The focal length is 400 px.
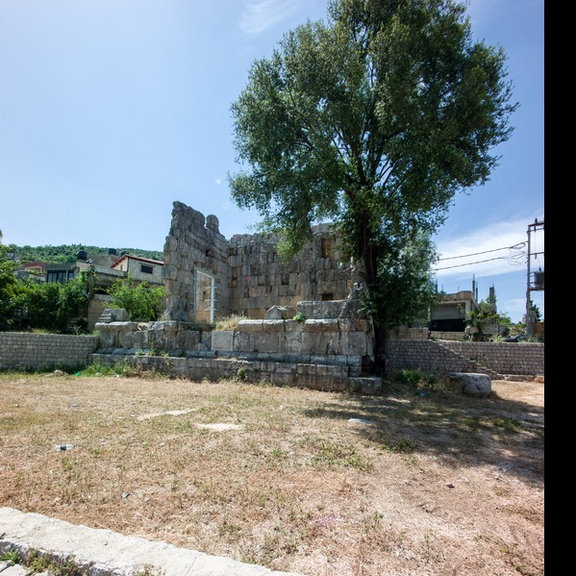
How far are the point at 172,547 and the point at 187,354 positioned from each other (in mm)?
9573

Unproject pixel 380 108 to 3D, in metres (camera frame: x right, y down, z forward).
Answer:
(2.26, -4.44, 9.86)

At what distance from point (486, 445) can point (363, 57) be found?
978 centimetres

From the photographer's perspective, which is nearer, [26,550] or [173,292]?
[26,550]

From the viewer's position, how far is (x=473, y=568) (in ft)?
9.34

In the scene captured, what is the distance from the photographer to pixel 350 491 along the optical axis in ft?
13.0

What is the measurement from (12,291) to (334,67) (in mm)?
17475

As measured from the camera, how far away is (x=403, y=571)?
9.09 feet

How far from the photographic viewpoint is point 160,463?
4512 mm

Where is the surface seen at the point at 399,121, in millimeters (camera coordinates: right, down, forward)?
(2683, -4029, 9701)

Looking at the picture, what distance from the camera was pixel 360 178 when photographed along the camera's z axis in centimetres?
1109

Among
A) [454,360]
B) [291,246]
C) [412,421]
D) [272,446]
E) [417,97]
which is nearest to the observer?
[272,446]

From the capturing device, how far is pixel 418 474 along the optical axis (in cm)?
456

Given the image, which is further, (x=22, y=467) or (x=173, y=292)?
(x=173, y=292)

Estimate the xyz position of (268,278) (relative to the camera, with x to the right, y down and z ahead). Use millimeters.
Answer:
(-876, -447, 17867)

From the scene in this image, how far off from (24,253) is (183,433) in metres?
80.2

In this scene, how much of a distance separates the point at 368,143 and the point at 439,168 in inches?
80.5

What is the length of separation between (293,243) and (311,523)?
9.90 m

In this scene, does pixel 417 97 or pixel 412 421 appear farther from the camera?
pixel 417 97

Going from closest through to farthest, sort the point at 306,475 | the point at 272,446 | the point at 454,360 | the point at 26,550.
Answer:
1. the point at 26,550
2. the point at 306,475
3. the point at 272,446
4. the point at 454,360

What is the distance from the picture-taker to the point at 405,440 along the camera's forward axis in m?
5.79

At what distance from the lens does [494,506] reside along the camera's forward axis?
3.88 m

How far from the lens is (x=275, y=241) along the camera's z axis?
17.9 meters
